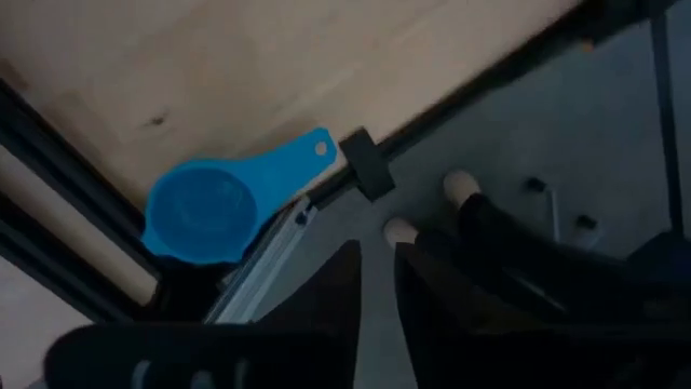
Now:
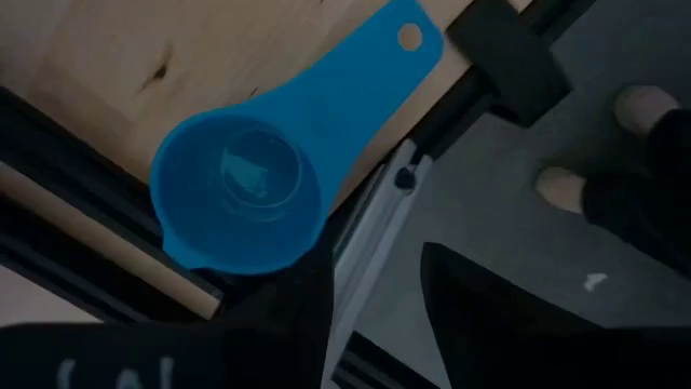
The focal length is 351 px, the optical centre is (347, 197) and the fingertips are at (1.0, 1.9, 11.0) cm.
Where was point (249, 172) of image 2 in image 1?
[210, 201]
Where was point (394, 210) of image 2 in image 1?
[293, 236]
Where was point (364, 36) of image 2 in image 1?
[298, 143]
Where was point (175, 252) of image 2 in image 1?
[151, 242]
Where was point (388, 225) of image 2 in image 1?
[288, 244]
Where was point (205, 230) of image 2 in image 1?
[172, 231]
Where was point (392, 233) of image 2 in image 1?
[289, 250]
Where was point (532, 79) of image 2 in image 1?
[377, 178]
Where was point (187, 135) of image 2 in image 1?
[188, 173]
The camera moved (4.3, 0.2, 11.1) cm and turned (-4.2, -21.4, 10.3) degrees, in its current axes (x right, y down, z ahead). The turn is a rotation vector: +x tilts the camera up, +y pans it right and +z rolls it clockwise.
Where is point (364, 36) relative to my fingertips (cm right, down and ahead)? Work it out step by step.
Same point in image 1: (298, 143)
Lens distortion: small
Without the rotation = (298, 143) rotated by (4.2, 21.4, -10.3) degrees = (419, 113)
Shift in y = 113 - 36 = 77 px
Pixels from centre = 113 - 197 = -84 px
Depth = (focal length · move down - pixels from centre · move ahead) / shift = (351 · 0.2 - (-84) · 11.1) / 77 = (70.2 - (-932.4)) / 77 = 1002.6 / 77 = 13.0 cm
Right of the camera = (x - centre x) · depth / focal length = (364 - 347) · 13.0 / 351 = 0.6 cm
Down from the camera = (y - centre y) · depth / focal length = (36 - 197) · 13.0 / 351 = -6.0 cm
From the fingertips = (right, down, depth) - fingertips = (0.6, -6.0, 13.0) - (1.0, 1.9, 11.0) = (-0.4, -7.9, 2.0) cm
Would the fingertips close on that exact spot? no
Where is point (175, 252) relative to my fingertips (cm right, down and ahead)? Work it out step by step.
Same point in image 1: (151, 242)
Lens distortion: small
Without the rotation = (151, 242) rotated by (4.2, 21.4, -10.3) degrees = (307, 231)
Shift in x = 307 - 175 = 132 px
Pixels from centre = 307 - 347 = -40 px
Depth = (focal length · move right - pixels from centre · move ahead) / shift = (351 · 4.3 - (-40) · 11.1) / 132 = (1509.3 - (-444)) / 132 = 1953.3 / 132 = 14.8 cm
Right of the camera = (x - centre x) · depth / focal length = (175 - 347) · 14.8 / 351 = -7.3 cm
Down from the camera = (y - centre y) · depth / focal length = (252 - 197) · 14.8 / 351 = 2.3 cm
From the fingertips = (right, down, depth) - fingertips = (-7.3, 2.3, 14.8) - (1.0, 1.9, 11.0) = (-8.3, 0.4, 3.8) cm
Would the fingertips close on that exact spot? no
